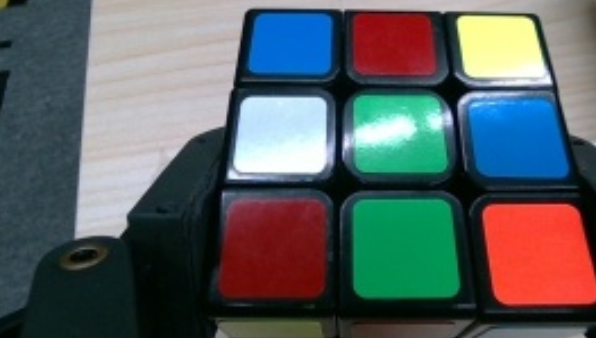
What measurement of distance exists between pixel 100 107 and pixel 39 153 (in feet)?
2.74

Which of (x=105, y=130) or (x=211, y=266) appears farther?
(x=105, y=130)

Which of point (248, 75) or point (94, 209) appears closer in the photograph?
point (248, 75)

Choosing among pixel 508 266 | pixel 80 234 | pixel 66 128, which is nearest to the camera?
pixel 508 266

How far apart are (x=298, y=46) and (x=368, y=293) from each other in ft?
0.13

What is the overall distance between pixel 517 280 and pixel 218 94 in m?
0.16

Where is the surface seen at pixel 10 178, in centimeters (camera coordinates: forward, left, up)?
(92.2, 50.7, -1.4)

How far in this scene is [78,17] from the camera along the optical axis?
112.7cm

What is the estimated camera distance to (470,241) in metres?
0.06

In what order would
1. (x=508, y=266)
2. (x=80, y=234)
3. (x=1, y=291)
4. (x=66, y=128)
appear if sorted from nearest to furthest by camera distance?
1. (x=508, y=266)
2. (x=80, y=234)
3. (x=1, y=291)
4. (x=66, y=128)

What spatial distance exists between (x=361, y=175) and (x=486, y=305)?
0.90 inches

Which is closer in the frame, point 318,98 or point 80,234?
point 318,98

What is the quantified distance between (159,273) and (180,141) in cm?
13.1

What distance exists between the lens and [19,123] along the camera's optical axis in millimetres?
980

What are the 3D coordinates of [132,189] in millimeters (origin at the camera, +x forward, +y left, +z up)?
(184, 59, -7)

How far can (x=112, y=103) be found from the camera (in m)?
0.20

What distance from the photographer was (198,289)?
69mm

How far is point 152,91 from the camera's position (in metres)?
0.21

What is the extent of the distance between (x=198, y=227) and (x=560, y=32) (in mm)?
211

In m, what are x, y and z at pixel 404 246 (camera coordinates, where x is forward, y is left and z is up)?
(0.063, -0.014, -0.010)

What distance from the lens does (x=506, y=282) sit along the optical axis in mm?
60

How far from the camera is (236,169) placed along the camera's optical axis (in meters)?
0.07

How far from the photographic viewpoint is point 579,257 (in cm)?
6.1
